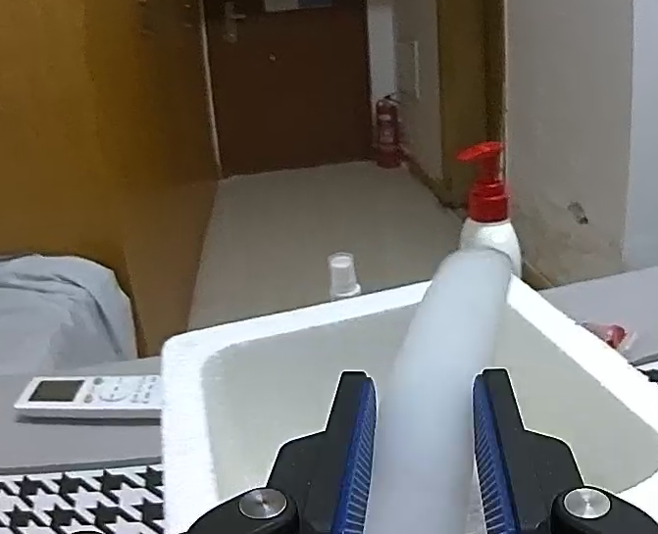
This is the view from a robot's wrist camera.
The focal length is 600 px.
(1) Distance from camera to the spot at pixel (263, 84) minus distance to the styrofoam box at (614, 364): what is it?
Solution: 352cm
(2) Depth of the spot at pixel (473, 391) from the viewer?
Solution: 13cm
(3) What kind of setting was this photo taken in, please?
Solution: An indoor room with a hallway
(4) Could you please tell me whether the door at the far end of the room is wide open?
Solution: No, the door is closed.
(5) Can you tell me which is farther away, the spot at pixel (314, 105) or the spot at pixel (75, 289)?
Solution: the spot at pixel (314, 105)
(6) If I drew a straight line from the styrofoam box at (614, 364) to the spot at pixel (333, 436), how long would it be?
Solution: 15cm
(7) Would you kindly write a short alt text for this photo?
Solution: A gripper with blue-lined fingers holds a long, whitish cylindrical object over a white foam box.
